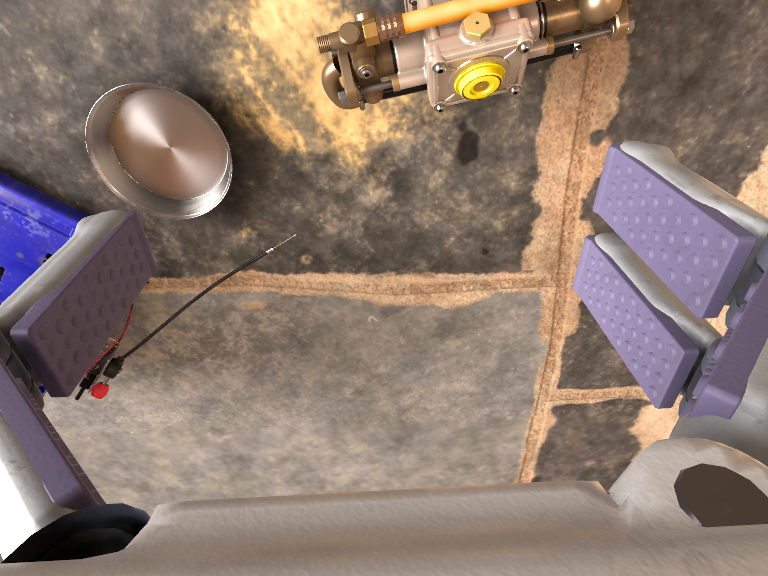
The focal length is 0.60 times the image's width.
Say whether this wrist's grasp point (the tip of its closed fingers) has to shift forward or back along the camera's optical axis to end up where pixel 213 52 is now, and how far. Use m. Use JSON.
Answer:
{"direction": "forward", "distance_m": 0.357}

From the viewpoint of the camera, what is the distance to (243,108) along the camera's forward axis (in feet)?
1.707

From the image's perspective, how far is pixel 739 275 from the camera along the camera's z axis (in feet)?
0.290

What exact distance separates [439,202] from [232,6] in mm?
308

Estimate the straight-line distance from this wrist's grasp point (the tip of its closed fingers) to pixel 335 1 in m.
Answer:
0.431

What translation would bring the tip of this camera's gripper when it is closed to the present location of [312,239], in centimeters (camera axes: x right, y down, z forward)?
(-9.1, -4.8, 49.1)

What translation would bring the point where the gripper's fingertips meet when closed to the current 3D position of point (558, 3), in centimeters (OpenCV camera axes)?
(14.4, -21.3, 24.8)

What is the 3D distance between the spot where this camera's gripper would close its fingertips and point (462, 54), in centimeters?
29.0

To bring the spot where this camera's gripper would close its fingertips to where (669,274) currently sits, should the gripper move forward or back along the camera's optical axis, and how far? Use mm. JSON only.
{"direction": "back", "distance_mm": 33}

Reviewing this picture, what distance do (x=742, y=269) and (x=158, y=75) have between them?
556mm

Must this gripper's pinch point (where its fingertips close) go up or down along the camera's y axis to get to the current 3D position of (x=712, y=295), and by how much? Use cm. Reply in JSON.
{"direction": "down", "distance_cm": 1.7}

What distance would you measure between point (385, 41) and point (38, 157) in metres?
0.437

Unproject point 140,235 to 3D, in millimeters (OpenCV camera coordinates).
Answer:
(-64, -14, 124)

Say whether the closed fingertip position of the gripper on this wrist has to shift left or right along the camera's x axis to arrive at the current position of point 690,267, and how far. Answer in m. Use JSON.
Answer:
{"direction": "right", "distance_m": 0.063}

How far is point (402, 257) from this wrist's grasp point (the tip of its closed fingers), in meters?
0.516

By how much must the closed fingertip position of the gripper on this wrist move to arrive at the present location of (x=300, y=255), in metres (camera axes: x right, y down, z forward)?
(-0.109, -0.028, 0.505)

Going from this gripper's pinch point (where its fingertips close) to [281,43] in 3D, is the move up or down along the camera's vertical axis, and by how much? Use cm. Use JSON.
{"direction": "up", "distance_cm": 23.6}

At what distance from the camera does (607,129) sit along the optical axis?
552 millimetres

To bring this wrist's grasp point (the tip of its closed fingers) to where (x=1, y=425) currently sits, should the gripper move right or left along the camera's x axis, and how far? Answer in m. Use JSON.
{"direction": "left", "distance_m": 0.051}

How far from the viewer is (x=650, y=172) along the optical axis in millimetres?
102
